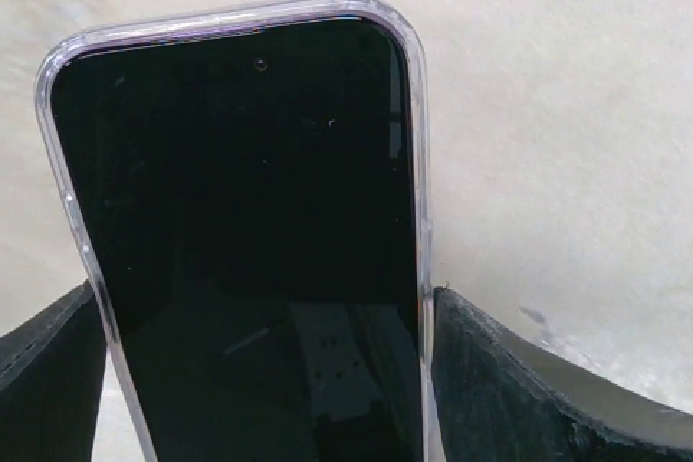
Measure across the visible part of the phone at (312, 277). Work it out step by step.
Actual span ≈ 7.3 cm
Edge pixels: (94, 292), (431, 269)
Apparent span = √((431 - 94)² + (292 - 269)²) = 338 px
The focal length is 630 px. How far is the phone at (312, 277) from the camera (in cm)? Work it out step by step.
Depth = focal length · actual span / apparent span = 630 · 7.3 / 338 = 13.6 cm
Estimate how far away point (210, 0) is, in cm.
29.0
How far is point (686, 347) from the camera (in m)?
0.216
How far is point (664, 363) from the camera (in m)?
0.218
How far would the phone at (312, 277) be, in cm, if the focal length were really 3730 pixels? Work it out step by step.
Depth = focal length · actual span / apparent span = 3730 · 7.3 / 338 = 80.6 cm
